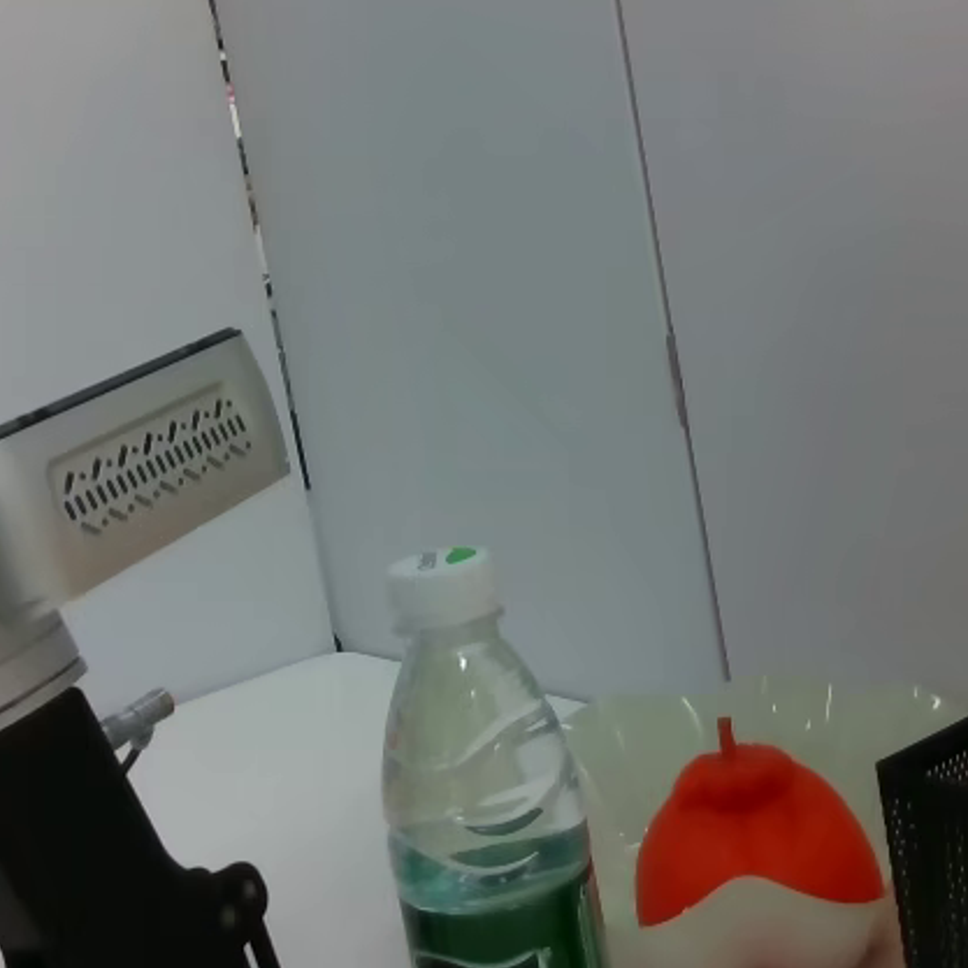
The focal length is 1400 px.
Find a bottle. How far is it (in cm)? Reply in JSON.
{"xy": [467, 788], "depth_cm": 40.1}
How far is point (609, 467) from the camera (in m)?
0.761
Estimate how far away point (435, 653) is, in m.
0.408
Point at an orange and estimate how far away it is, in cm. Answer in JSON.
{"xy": [760, 832], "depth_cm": 48.6}
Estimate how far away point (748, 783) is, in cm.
49.9
